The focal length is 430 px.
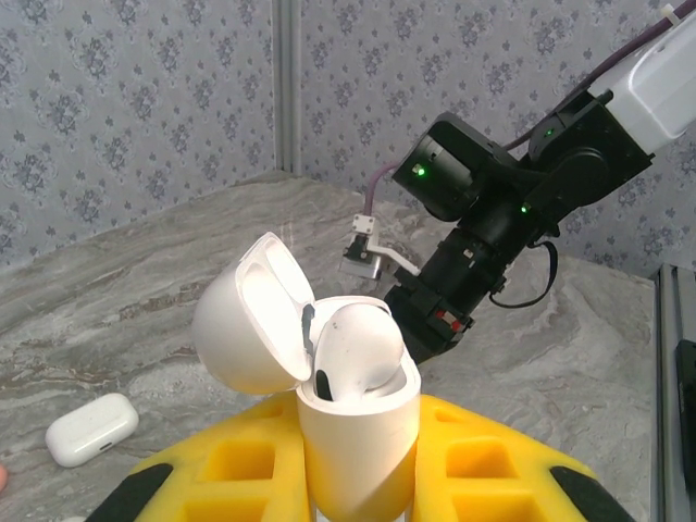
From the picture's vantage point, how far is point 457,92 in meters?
0.717

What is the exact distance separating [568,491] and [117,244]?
0.650 m

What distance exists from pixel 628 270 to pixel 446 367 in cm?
44.0

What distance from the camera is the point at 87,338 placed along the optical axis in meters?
0.429

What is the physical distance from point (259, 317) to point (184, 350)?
401 mm

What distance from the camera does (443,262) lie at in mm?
347

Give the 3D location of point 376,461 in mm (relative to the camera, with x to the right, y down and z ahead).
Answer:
(4, 31, 66)

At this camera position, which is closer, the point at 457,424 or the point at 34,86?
the point at 457,424

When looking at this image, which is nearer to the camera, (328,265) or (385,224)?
(328,265)

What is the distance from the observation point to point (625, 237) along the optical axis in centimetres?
66.4

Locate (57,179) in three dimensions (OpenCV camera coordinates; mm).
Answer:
(-401, -111, 571)

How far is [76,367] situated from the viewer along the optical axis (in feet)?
1.300

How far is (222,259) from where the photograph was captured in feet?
1.896

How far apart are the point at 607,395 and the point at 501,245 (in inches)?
8.11

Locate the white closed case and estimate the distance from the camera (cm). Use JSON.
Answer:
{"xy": [92, 427], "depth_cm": 32.0}

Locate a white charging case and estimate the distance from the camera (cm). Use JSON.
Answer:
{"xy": [359, 419], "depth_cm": 6.3}

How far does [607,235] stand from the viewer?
678mm

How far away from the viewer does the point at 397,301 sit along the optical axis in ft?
1.172

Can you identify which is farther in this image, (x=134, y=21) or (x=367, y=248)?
(x=134, y=21)
